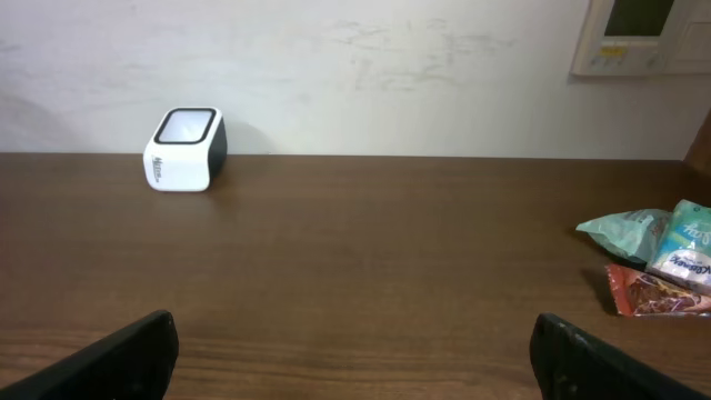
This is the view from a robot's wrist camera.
Left of the end effector or right of it, where's the packets at (656, 258)?

right

Camera distance of the packets at (656, 258) in metres? Leave out the unit.

0.343

